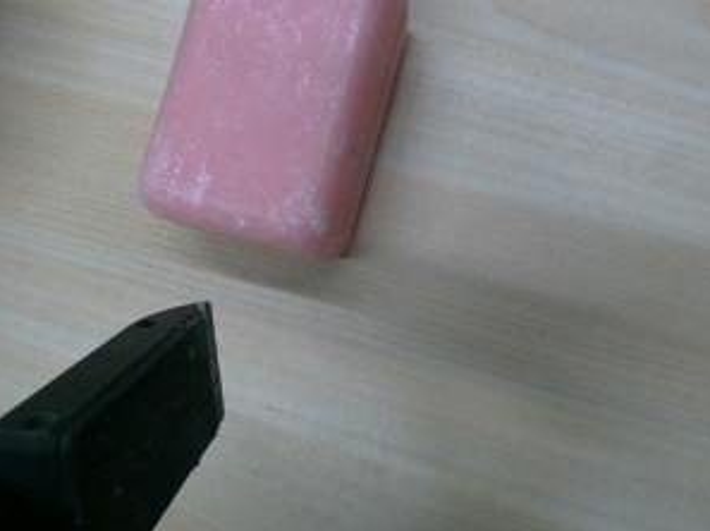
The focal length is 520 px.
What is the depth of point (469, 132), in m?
0.150
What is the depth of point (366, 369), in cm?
15.0
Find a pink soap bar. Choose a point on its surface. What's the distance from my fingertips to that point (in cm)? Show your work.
Where the fingertips would meet: pixel (465, 317), depth ≈ 11.2 cm
Pink soap bar: pixel (254, 173), depth ≈ 12.5 cm
Forward = object depth − fingertip depth = 12.5 − 11.2 = 1.3 cm
Right of the fingertips ≈ -5.0 cm
Down from the fingertips ≈ -3.4 cm
Distance = √(forward² + right² + down²) = √(1.3² + (-5.0)² + (-3.4)²) = 6.2 cm
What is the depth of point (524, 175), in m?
0.147
